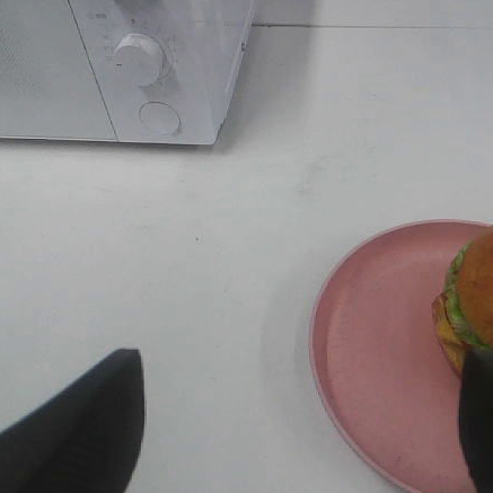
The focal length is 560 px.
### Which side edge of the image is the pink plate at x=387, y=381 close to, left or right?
Right.

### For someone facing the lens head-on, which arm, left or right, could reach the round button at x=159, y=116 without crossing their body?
Right.

